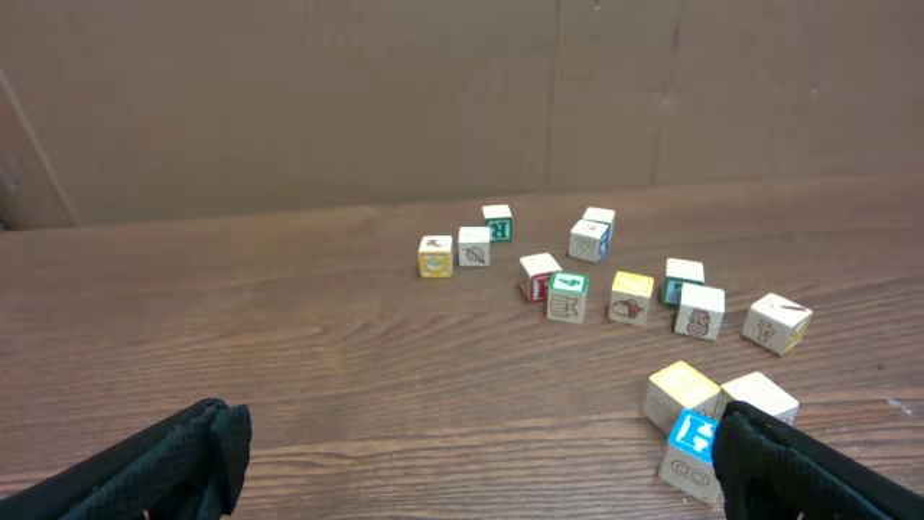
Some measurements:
required lateral move for the yellow cube at (633, 286):
right
camera-to-yellow cube at (633, 286) distance (mm):
376
